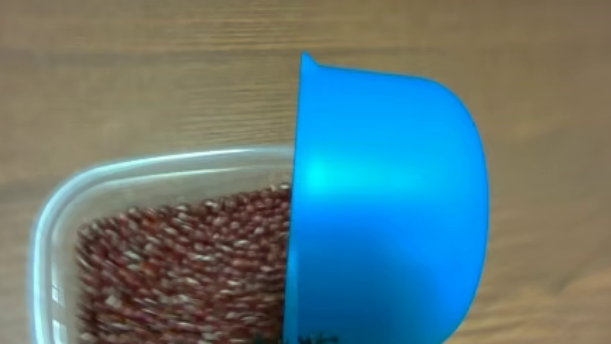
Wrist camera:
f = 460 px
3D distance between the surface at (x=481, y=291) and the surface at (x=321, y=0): 25.5 cm
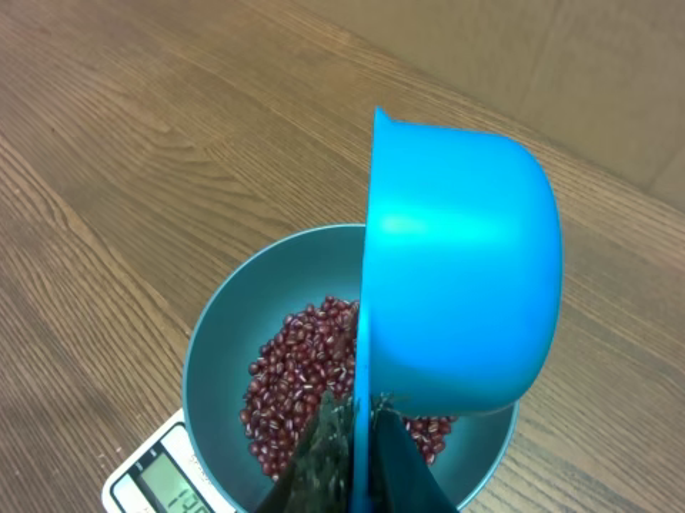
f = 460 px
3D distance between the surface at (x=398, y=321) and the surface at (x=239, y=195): 37.2 cm
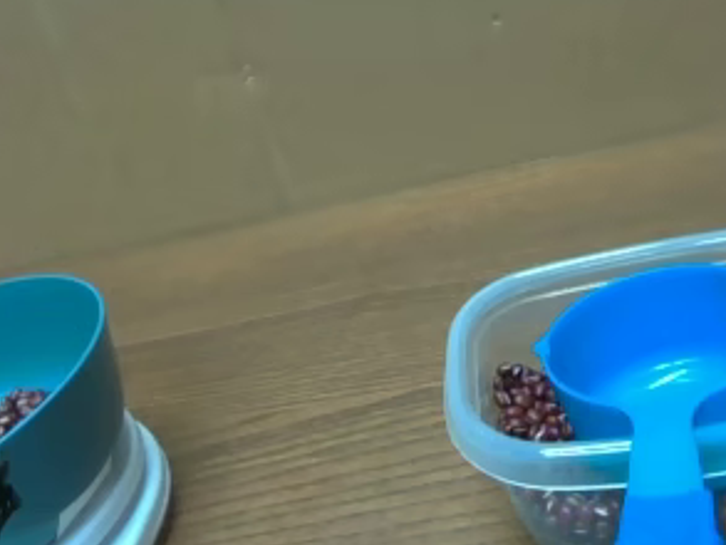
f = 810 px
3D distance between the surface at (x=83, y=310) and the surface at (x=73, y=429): 8.3 cm
